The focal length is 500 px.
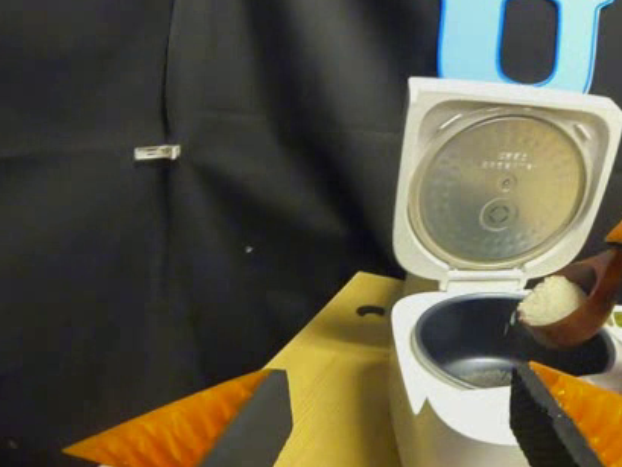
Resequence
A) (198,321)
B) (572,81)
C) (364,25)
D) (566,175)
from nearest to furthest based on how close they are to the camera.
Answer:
1. (566,175)
2. (572,81)
3. (364,25)
4. (198,321)

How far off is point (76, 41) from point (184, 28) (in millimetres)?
256

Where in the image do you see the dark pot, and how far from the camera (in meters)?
[487, 343], 0.550 meters

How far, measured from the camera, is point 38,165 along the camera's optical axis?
694 millimetres

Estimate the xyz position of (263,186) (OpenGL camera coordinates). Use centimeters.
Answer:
(-9.6, 10.6, -97.6)

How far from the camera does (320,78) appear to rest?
868mm

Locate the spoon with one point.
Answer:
[574,300]

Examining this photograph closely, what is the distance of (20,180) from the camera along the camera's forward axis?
2.193 feet

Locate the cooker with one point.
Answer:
(464,449)

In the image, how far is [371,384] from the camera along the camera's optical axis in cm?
61.2

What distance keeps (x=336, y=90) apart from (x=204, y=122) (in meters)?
0.283

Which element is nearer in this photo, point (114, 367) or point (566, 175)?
point (566, 175)

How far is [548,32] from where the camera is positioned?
710mm

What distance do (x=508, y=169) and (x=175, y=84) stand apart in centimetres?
69.7

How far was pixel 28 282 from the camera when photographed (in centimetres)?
71.3

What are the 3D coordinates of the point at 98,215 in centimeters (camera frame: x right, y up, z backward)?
(-39.0, 2.4, -83.0)

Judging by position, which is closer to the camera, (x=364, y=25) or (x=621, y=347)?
(x=621, y=347)

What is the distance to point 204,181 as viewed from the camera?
99.1 centimetres

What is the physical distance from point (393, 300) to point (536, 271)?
1.147ft

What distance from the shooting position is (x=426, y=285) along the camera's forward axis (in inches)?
23.25
